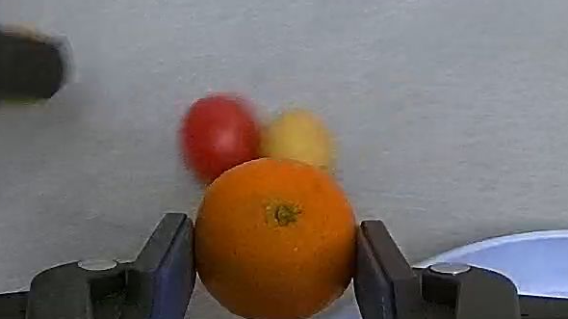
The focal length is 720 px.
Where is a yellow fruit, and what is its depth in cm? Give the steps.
Location: (295, 135)
Opposite edges: (265, 128), (333, 144)
Size in the image = sqrt((333 - 265)**2 + (144 - 128)**2) = 70 px
Real size ~ 2.5 cm
Depth = focal length * real size / size in the image = 720 * 2.5 / 70 = 25.7 cm
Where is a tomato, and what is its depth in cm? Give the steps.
Location: (220, 131)
Opposite edges: (182, 152), (253, 115)
Size in the image = sqrt((253 - 182)**2 + (152 - 115)**2) = 80 px
Real size ~ 2.9 cm
Depth = focal length * real size / size in the image = 720 * 2.9 / 80 = 26.1 cm
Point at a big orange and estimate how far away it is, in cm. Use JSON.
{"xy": [273, 222], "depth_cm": 13.6}
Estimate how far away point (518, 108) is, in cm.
26.4
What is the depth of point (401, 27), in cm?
29.3
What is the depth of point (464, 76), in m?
0.28
